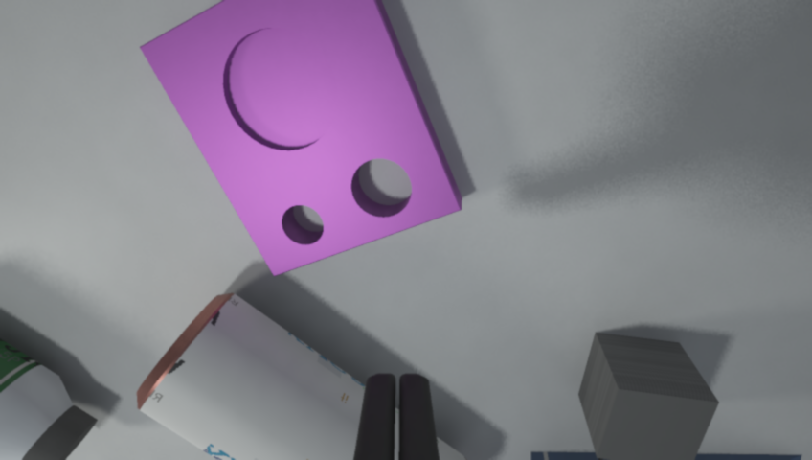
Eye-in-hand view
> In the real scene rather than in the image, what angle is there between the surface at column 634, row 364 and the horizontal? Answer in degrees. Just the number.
90
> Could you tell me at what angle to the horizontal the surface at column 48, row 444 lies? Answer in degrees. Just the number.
48
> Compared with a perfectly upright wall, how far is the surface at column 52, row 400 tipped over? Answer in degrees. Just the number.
10
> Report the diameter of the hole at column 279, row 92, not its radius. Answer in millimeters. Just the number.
39
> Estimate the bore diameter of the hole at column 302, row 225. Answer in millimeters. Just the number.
16
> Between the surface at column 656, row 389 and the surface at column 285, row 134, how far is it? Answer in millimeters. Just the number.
156
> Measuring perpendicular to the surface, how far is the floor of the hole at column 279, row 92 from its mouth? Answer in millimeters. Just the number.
3
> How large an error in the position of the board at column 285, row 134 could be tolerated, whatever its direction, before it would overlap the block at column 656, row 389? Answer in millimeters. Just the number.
79
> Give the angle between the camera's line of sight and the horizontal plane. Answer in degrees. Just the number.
66
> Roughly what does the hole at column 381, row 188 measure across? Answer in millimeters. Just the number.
22
